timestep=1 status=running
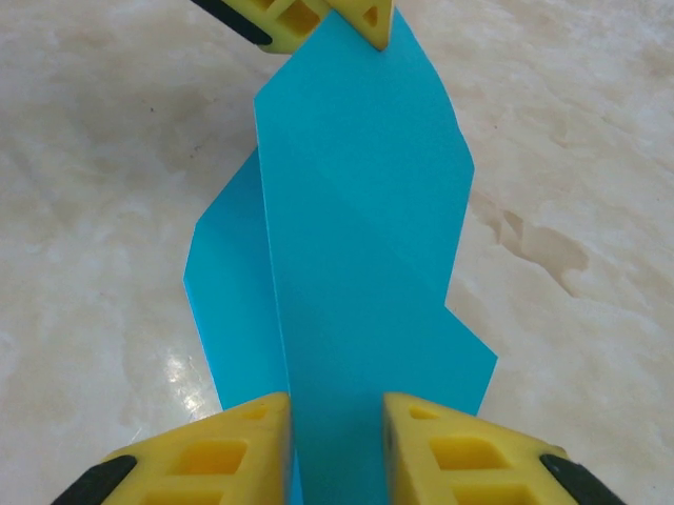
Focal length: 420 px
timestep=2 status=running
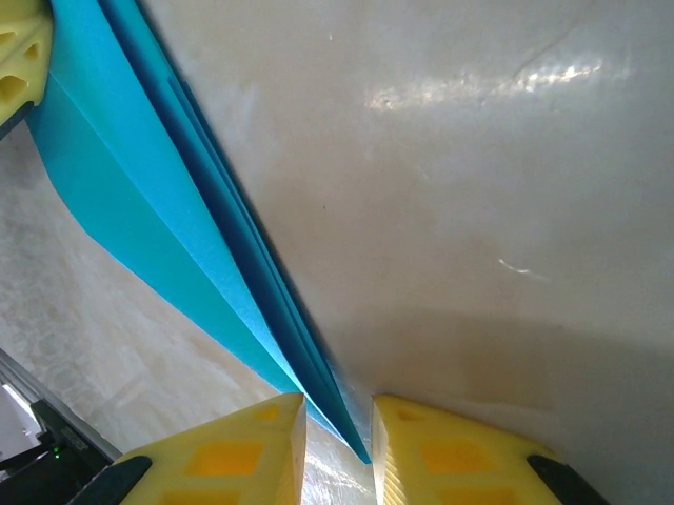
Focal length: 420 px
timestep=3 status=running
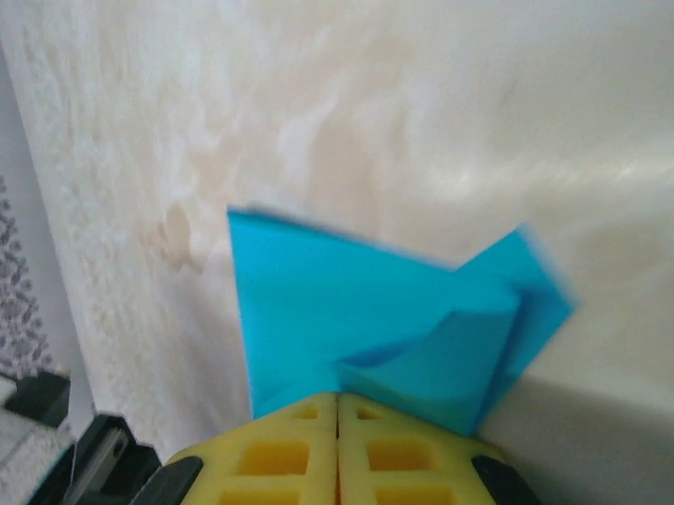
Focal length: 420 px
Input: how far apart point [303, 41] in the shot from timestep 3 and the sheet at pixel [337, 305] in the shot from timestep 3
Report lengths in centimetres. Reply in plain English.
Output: The segment joining point [303, 41] in the shot from timestep 3 and the sheet at pixel [337, 305] in the shot from timestep 3 has a length of 5.4 cm.
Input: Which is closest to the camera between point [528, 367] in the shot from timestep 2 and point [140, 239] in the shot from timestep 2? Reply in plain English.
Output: Of point [528, 367] in the shot from timestep 2 and point [140, 239] in the shot from timestep 2, the shallower in depth is point [528, 367] in the shot from timestep 2.
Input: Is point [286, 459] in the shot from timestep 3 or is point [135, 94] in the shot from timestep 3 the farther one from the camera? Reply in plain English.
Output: Between point [286, 459] in the shot from timestep 3 and point [135, 94] in the shot from timestep 3, the more distant from the lens is point [135, 94] in the shot from timestep 3.
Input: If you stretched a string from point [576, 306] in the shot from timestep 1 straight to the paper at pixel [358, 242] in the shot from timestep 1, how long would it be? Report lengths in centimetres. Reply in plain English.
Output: Measured point to point, point [576, 306] in the shot from timestep 1 and the paper at pixel [358, 242] in the shot from timestep 1 are 10.5 cm apart.
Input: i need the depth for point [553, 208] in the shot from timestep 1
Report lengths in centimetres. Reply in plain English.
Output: Point [553, 208] in the shot from timestep 1 has a depth from the camera of 18.8 cm.
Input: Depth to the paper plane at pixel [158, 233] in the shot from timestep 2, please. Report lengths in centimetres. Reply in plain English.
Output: The paper plane at pixel [158, 233] in the shot from timestep 2 has a depth from the camera of 12.4 cm.
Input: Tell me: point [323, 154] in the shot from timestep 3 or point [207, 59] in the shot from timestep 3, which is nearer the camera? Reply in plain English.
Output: Looking at point [323, 154] in the shot from timestep 3 and point [207, 59] in the shot from timestep 3, the camera sits closer to point [323, 154] in the shot from timestep 3.
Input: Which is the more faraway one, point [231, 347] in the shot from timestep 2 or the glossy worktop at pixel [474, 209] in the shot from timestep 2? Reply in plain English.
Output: For point [231, 347] in the shot from timestep 2 versus the glossy worktop at pixel [474, 209] in the shot from timestep 2, the deeper object is point [231, 347] in the shot from timestep 2.
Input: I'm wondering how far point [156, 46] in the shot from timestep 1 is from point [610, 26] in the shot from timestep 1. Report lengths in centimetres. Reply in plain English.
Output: The distance separating point [610, 26] in the shot from timestep 1 and point [156, 46] in the shot from timestep 1 is roughly 32.1 cm.
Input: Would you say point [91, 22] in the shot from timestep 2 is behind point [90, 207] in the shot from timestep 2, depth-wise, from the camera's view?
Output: no
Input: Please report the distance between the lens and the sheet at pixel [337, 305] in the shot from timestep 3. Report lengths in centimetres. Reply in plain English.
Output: Relative to the camera, the sheet at pixel [337, 305] in the shot from timestep 3 sits at a depth of 8.8 cm.
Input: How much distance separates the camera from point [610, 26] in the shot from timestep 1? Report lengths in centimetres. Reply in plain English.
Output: From where the picture was taken, point [610, 26] in the shot from timestep 1 is about 30.8 cm away.
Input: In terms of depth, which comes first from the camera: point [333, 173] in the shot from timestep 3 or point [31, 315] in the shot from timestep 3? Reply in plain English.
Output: Of the two, point [333, 173] in the shot from timestep 3 and point [31, 315] in the shot from timestep 3, the one nearest the camera is point [333, 173] in the shot from timestep 3.
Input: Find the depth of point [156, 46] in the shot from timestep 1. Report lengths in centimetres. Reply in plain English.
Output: Along the camera's viewing axis, point [156, 46] in the shot from timestep 1 is 23.1 cm out.
